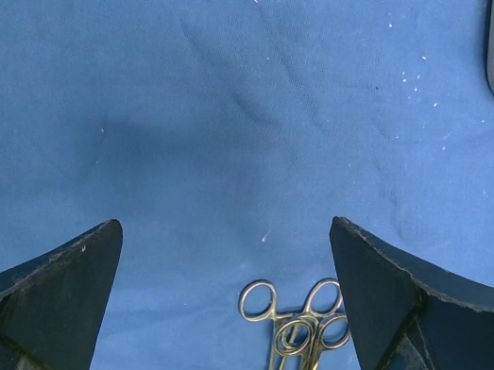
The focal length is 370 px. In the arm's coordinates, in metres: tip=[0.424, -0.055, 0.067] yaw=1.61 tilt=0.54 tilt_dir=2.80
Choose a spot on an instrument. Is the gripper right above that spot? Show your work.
Instrument: at (288, 324)
Spot straight below the gripper: (210, 179)
Error right in the picture ≈ 0.046 m
Error up in the picture ≈ -0.102 m
Picture right, in the arm's axes = (cos(yaw), sin(yaw)) = (cos(1.61), sin(1.61)) = (-0.039, 0.999)
Picture up, in the arm's axes = (-sin(yaw), cos(yaw)) = (-0.999, -0.039)
Move = error right × picture right + error up × picture up = 0.046 × (-0.039, 0.999) + (-0.102) × (-0.999, -0.039) = (0.100, 0.050) m
Target = tip + move = (0.424, -0.055) + (0.100, 0.050) = (0.524, -0.005) m
Distance to move = √(0.100² + 0.050²) = 0.112 m
Lined up (within 0.02 m)? 0.112 ≥ 0.02, so no
